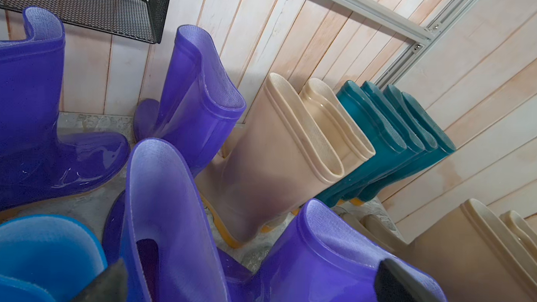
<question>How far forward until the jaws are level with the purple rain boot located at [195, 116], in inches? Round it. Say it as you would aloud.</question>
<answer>Eight inches.</answer>
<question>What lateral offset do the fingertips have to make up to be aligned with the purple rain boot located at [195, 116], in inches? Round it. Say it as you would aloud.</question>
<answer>Left three inches.</answer>
